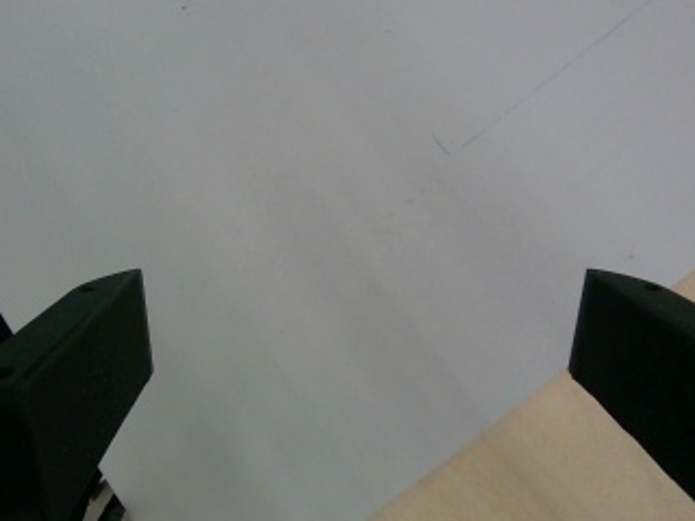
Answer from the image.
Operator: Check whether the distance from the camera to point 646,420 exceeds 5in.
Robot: Nope.
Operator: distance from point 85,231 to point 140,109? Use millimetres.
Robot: roughly 95mm
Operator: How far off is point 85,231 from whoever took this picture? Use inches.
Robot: I'd say 12.5in.
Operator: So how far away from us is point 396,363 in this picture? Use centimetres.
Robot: That's 30.7cm.
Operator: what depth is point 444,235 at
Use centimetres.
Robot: I'd say 31.9cm.
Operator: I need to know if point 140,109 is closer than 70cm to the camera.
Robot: Yep.
